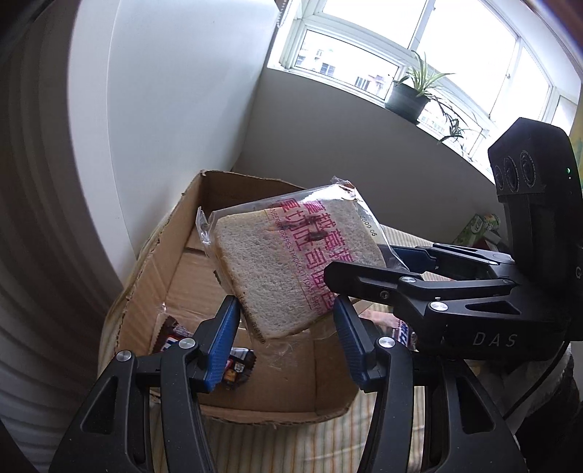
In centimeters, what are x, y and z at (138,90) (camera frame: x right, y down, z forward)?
(-11.6, -11.9, 11.5)

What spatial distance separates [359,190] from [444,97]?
47.31 inches

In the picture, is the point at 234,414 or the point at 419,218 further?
the point at 419,218

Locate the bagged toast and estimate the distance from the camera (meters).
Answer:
(287, 265), 0.124 meters

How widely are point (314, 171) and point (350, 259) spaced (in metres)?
0.690

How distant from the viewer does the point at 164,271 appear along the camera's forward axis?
7.39 inches

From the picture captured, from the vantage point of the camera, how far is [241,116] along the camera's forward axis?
0.522m

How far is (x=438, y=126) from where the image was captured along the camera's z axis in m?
1.156

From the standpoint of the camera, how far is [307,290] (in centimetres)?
12.0

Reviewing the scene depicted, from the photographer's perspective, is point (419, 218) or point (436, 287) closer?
point (436, 287)

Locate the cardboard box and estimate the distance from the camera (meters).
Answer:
[174,287], 0.205 meters

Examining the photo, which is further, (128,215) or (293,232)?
(128,215)

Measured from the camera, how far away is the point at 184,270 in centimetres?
22.2

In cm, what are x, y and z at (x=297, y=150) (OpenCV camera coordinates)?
(3.4, -31.3, 71.6)

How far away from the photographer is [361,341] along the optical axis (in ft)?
0.252

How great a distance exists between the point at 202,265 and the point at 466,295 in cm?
23.4

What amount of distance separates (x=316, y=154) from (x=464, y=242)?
0.863 meters

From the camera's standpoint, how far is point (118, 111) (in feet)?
0.344

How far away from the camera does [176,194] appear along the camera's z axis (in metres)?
0.280
